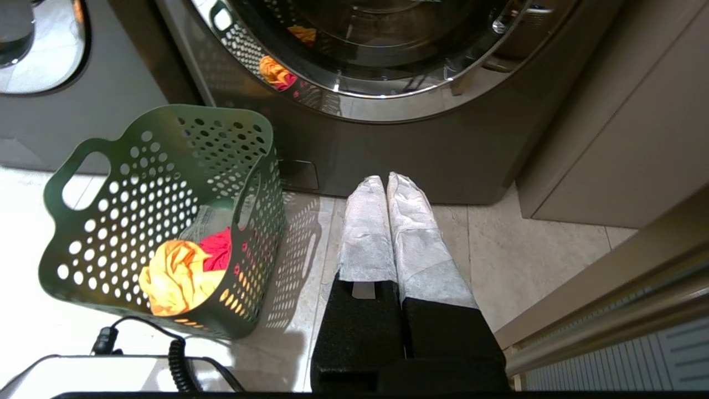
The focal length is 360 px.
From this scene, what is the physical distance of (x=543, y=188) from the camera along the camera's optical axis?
80.5cm

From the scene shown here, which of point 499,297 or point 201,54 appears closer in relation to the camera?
point 201,54

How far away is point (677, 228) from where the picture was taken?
28.3cm

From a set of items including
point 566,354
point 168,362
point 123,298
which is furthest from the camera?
point 123,298

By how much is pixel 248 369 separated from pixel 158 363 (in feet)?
0.791

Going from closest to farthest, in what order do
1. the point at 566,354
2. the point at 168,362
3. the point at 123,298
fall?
the point at 566,354, the point at 168,362, the point at 123,298

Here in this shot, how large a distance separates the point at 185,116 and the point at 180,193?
202 millimetres

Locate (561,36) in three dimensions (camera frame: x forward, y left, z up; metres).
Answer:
(0.510, -0.293, 0.234)

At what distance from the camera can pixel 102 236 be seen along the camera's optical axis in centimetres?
64.0

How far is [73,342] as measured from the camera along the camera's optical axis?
0.760 m

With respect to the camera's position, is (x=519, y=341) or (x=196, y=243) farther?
(x=196, y=243)

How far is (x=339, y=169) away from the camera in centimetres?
84.5

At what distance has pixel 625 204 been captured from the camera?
80.3cm

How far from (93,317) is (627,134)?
1.144m

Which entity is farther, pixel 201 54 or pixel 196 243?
pixel 196 243

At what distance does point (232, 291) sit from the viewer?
23.14 inches

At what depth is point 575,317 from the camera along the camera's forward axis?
444 mm

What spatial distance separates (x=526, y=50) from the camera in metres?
0.530

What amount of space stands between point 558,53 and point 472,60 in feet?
0.417

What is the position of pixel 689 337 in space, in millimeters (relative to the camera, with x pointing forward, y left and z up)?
(237, -223, -94)

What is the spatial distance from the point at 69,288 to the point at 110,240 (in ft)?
0.375

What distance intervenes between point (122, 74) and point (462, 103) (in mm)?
662

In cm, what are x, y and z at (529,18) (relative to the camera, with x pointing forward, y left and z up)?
(48.9, -23.8, 24.9)
